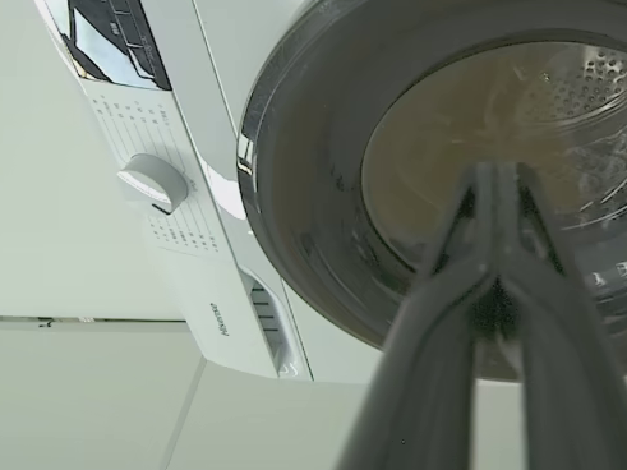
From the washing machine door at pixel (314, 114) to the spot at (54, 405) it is 1278 millimeters.
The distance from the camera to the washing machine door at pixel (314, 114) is 456 millimeters.
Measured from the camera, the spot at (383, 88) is 440 millimeters away.
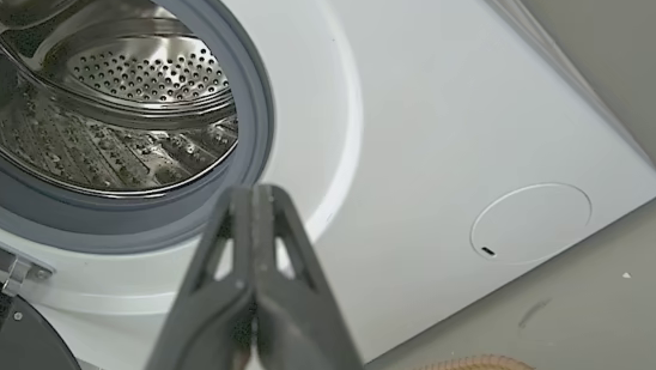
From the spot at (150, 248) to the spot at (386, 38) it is 338 millimeters.
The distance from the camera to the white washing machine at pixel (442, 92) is 494 millimeters.
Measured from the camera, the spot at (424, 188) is 564 millimeters away.
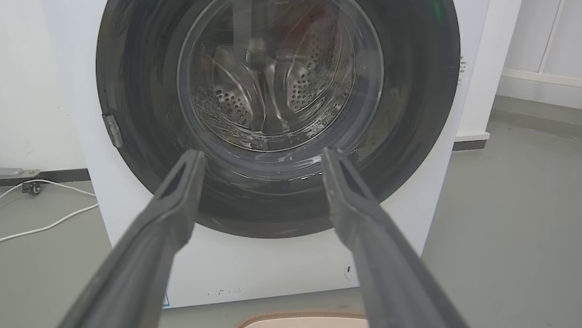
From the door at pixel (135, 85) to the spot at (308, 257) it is 446 millimeters.
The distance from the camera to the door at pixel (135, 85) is 380 millimeters.
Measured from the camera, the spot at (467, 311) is 678 millimeters away.
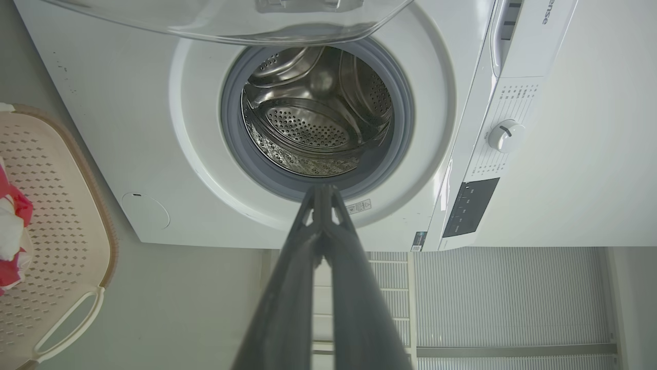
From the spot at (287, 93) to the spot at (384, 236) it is 532 millimeters.
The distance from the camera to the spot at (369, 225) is 552 millimeters.
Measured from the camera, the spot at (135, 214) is 575 millimeters away.
